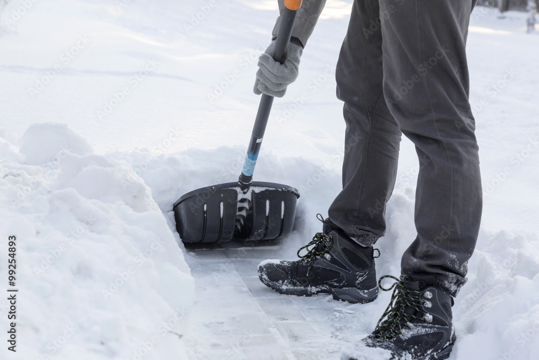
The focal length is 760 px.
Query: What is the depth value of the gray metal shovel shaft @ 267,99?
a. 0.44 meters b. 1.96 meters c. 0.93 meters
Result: b
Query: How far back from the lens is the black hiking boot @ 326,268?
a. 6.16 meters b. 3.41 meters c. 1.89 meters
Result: c
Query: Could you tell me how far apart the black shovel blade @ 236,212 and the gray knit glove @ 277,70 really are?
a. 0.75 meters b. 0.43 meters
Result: b
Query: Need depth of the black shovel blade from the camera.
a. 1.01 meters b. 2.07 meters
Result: b
